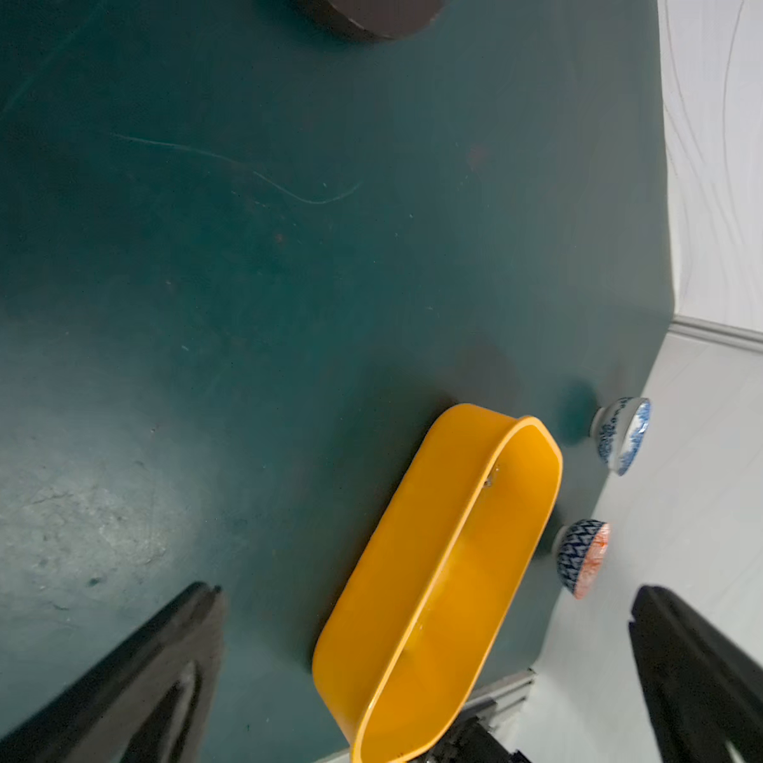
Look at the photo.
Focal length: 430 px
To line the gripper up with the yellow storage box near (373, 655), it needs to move 1.3 inches to the left.
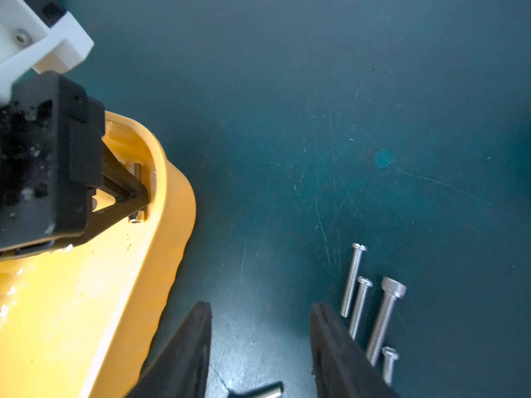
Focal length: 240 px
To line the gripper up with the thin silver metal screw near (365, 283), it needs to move 2.9 inches to the right.
